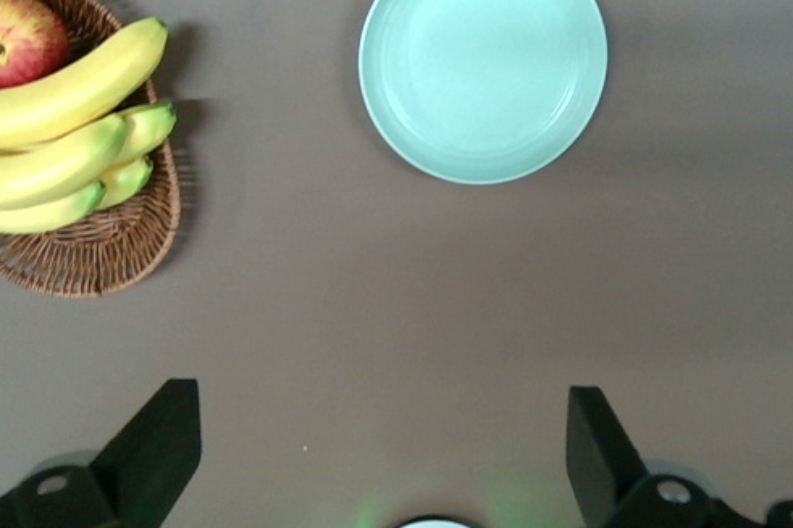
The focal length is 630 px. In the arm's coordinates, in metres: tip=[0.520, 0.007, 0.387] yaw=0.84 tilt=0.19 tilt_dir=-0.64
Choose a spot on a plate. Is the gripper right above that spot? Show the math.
Plate: pixel (482, 58)
Spot straight below the gripper: (402, 134)
Error right in the picture ≈ 0.068 m
Error up in the picture ≈ 0.061 m
Picture right, in the arm's axes = (cos(yaw), sin(yaw)) = (cos(0.84), sin(0.84)) = (0.667, 0.745)
Picture up, in the arm's axes = (-sin(yaw), cos(yaw)) = (-0.745, 0.667)
Move = error right × picture right + error up × picture up = 0.068 × (0.667, 0.745) + 0.061 × (-0.745, 0.667) = (0.000, 0.091) m
New position = tip + move = (0.520, 0.007) + (0.000, 0.091) = (0.520, 0.098) m
Distance to move = √(0.000² + 0.091²) = 0.091 m
Lined up (within 0.02 m)? 0.091 ≥ 0.02, so no
